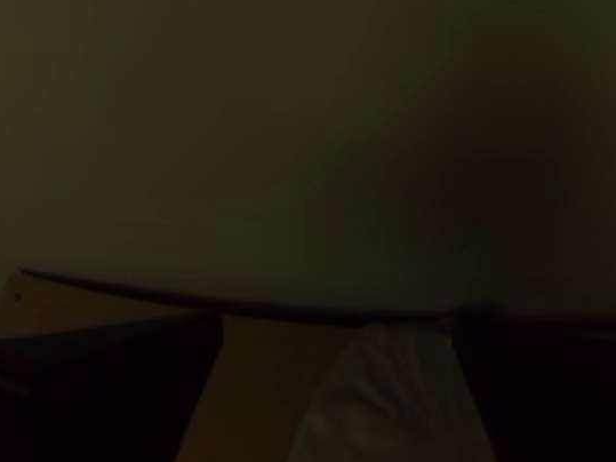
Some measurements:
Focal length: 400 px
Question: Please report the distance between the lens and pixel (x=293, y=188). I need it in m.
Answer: 0.28 m

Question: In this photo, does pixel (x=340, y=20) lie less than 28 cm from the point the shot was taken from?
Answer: Yes

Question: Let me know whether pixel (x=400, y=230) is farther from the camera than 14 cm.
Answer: Yes

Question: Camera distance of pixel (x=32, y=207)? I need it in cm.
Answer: 29 cm

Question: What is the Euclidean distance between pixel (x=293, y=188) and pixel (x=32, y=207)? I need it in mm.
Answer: 238 mm

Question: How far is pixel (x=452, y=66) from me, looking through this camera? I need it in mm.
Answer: 203 mm

